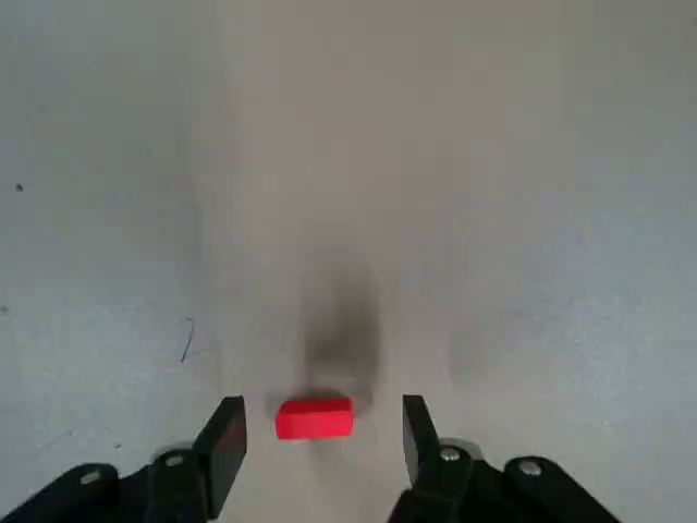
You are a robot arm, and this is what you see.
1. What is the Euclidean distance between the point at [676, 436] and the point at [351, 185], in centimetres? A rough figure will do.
17 cm
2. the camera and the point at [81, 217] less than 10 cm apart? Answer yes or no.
no
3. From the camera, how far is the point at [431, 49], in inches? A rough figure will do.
6 in, roughly.
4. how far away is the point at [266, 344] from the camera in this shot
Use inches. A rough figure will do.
7 in or so.
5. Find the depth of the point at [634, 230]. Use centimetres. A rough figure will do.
It's 16 cm away.
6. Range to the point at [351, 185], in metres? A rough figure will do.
It's 0.17 m away.
